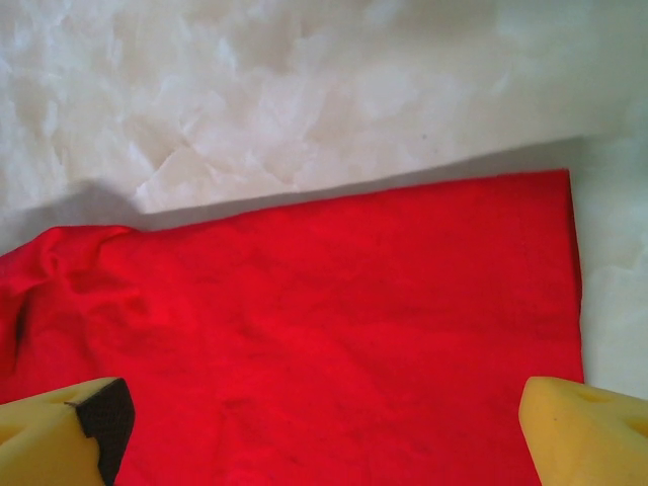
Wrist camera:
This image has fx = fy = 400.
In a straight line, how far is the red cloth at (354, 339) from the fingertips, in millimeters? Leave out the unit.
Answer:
89
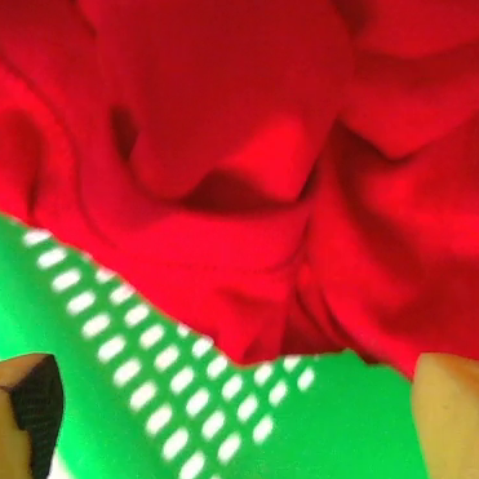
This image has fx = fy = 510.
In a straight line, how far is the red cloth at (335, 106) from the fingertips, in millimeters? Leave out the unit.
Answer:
54
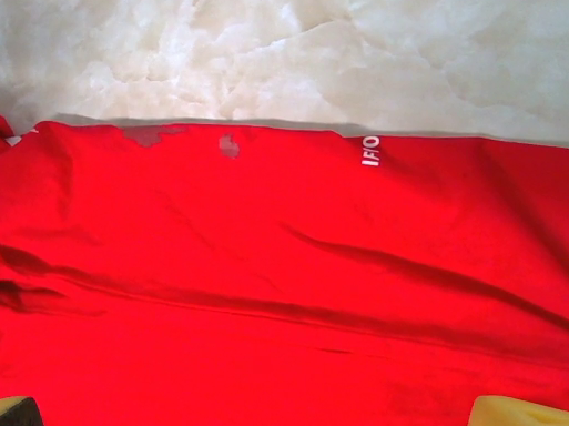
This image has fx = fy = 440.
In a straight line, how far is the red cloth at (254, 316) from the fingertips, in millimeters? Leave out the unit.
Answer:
172
